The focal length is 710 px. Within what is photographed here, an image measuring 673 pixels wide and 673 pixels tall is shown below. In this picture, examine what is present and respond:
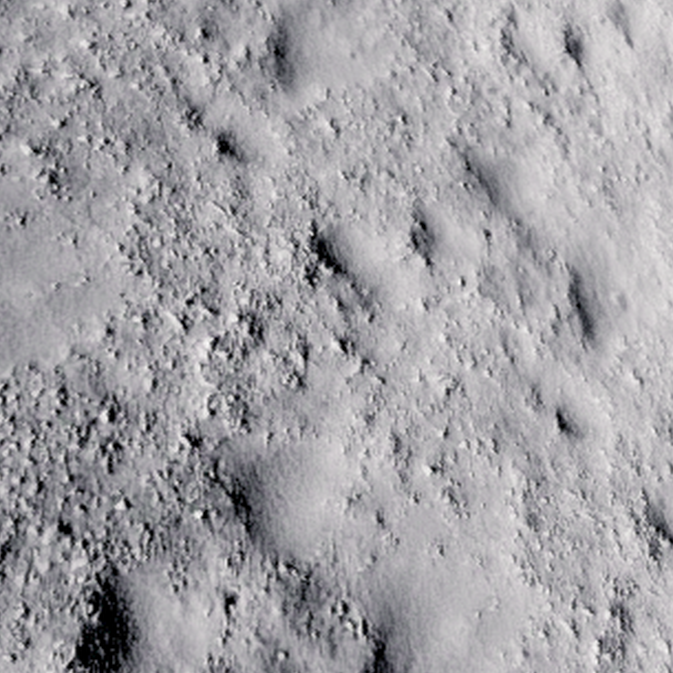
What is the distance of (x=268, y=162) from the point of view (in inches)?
264

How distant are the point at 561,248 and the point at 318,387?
3280mm

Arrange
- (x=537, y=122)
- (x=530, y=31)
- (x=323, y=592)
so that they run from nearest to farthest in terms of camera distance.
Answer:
(x=323, y=592)
(x=537, y=122)
(x=530, y=31)

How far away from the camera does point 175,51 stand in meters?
6.79

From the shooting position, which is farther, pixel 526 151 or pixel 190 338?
pixel 526 151

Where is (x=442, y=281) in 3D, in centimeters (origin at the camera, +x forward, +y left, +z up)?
(686, -107, 55)

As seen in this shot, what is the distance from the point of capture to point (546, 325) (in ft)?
23.2

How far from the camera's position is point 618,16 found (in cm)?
933

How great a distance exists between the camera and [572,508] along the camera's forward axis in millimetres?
6452

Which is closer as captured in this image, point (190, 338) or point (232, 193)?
point (190, 338)

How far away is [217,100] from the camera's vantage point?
22.2 feet

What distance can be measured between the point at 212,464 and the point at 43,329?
1.54m

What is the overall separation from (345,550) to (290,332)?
5.88ft

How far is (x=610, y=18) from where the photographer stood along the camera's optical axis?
924 cm

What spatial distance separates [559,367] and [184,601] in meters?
3.90

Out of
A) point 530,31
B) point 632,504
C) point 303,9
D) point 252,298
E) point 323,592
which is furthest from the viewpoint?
point 530,31

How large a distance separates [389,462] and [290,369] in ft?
3.70

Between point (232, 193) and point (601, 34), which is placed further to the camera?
point (601, 34)

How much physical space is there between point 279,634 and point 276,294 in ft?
8.47

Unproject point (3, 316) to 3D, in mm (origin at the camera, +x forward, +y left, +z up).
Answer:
(5504, 2257, 187)

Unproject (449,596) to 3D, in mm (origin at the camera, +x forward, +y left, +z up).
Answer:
(5836, -944, -2040)

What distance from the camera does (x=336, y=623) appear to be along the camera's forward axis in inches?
218

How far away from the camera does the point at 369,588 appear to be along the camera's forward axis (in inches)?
224
